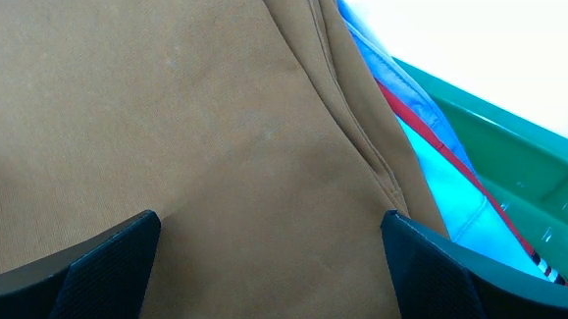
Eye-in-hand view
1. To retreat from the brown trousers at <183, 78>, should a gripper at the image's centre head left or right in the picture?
Right
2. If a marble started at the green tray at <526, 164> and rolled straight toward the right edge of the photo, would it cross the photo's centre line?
No
